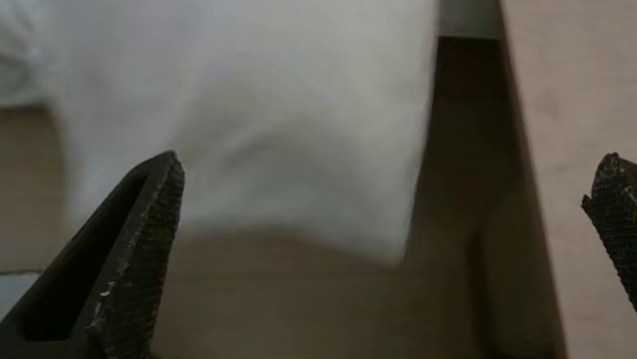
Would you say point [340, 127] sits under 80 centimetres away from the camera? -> yes
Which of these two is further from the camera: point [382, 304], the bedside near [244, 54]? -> point [382, 304]
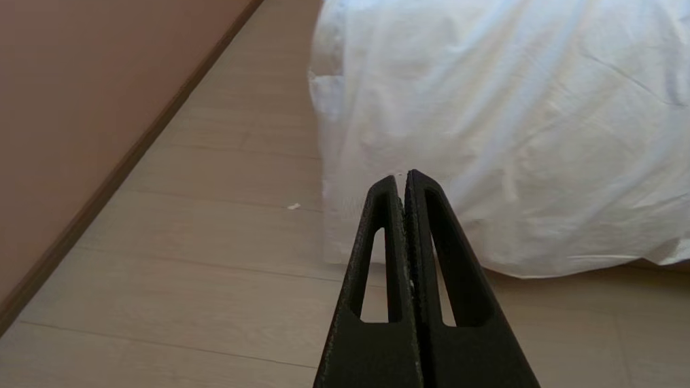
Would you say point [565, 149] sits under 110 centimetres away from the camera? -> yes
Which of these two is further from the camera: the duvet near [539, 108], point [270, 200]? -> point [270, 200]
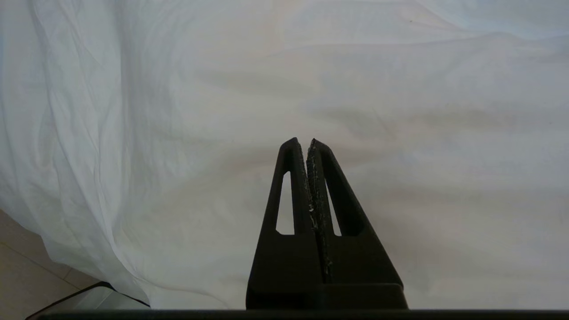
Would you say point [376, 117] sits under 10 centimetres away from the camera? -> no
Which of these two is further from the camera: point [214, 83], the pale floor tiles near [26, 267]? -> the pale floor tiles near [26, 267]
